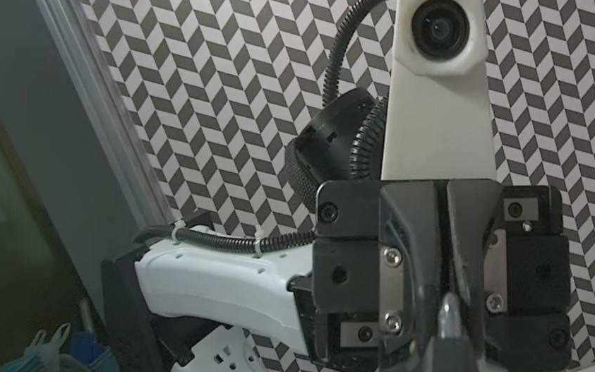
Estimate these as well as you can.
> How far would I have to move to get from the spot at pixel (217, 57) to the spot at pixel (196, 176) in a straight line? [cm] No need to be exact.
around 16 centimetres
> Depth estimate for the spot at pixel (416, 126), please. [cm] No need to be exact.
around 17 centimetres
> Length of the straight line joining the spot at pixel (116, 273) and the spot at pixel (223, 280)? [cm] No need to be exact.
around 10 centimetres
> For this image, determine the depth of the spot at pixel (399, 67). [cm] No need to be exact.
around 18 centimetres
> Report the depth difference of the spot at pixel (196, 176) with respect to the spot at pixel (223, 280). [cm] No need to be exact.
around 34 centimetres
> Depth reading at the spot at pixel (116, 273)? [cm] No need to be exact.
around 45 centimetres
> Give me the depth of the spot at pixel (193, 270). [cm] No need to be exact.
around 41 centimetres
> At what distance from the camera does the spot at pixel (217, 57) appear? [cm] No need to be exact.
around 68 centimetres
